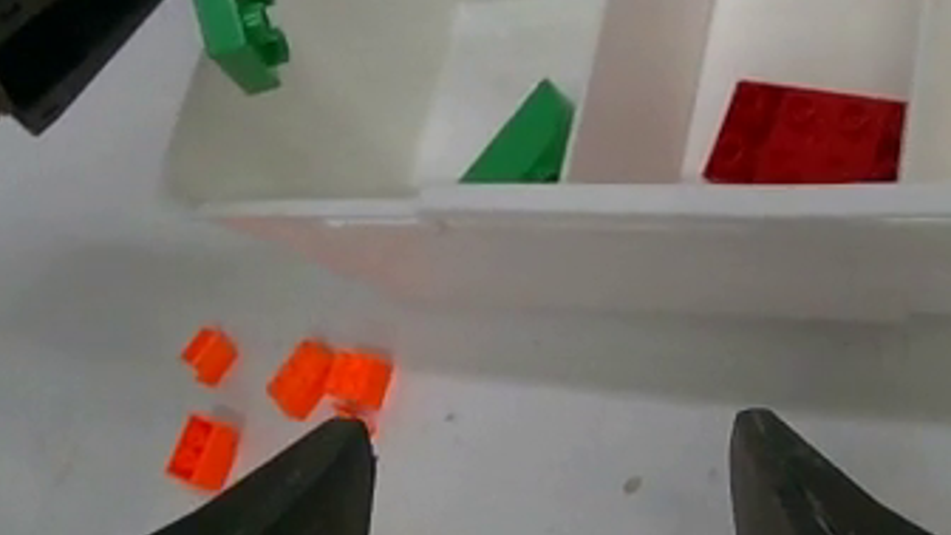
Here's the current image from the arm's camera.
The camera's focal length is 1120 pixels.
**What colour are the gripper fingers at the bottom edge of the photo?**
The gripper fingers are black.

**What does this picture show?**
A view from a gripper shows a pale divided container with a few toy bricks in it and several small orange bricks lying on the light surface beside it.

**Which way is the white tray near (810, 244) from the gripper, left or right?**
right

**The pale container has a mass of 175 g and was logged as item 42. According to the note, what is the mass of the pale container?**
The pale container has a mass of 175 g.

**Tell me if the red brick near (808, 134) is further right than the fingers.**
yes

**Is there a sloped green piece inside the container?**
Yes, a sloped green piece is inside the container.

